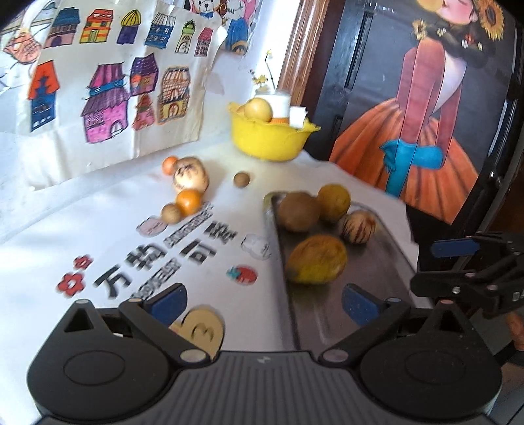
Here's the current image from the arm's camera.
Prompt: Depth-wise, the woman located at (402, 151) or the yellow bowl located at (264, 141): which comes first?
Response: the yellow bowl

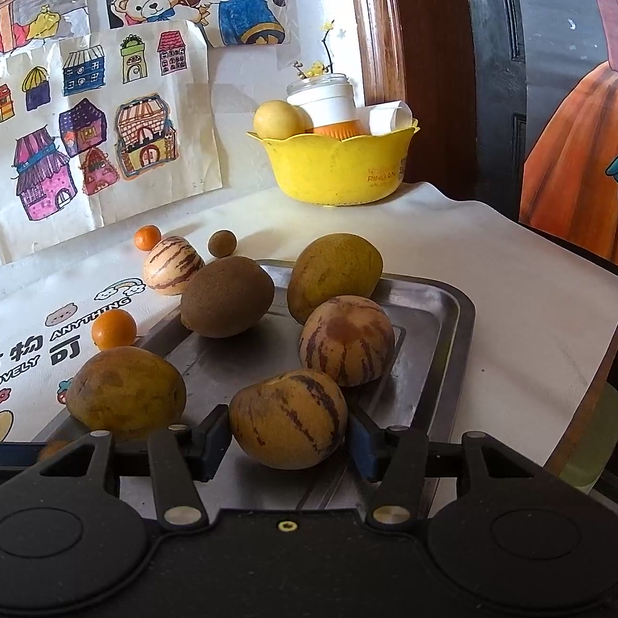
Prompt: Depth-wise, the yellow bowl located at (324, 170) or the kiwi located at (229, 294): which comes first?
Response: the kiwi

